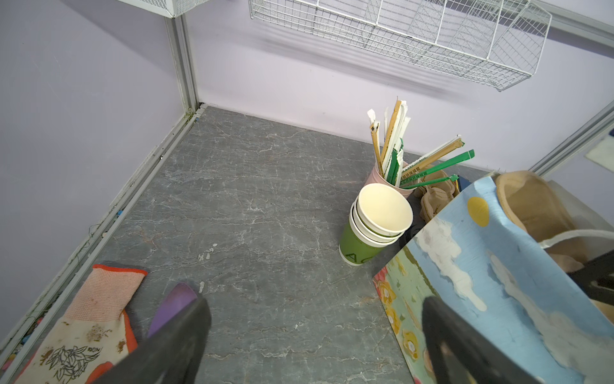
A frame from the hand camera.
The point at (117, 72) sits 0.407 m from the camera.
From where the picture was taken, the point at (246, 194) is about 0.473 m away.
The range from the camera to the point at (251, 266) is 0.380 m.
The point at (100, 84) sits 0.379 m from the camera.
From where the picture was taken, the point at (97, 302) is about 0.292 m away.
